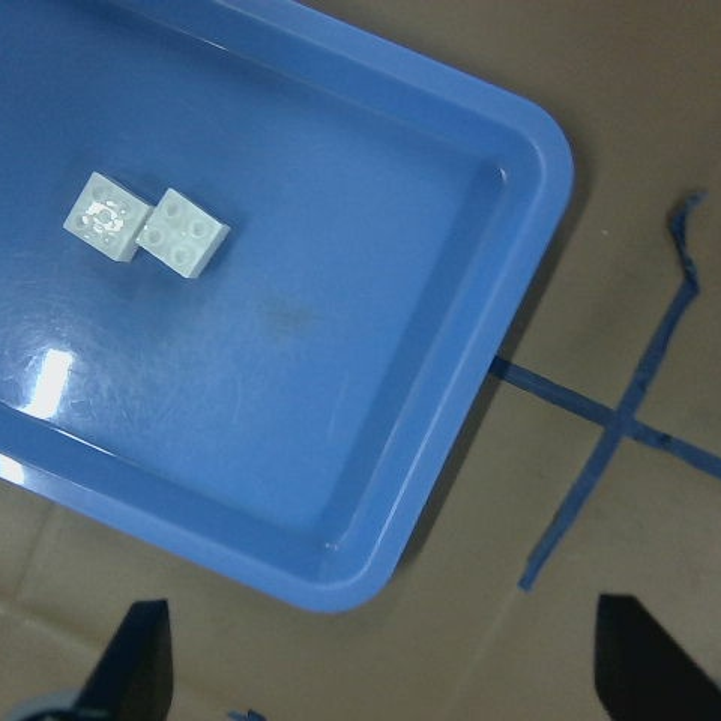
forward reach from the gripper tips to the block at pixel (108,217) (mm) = 197
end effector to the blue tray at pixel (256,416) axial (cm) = 21.2
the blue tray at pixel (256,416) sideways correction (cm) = 5.0 to the left
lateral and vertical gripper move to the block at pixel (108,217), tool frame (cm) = 12.0 to the left and 10.7 up
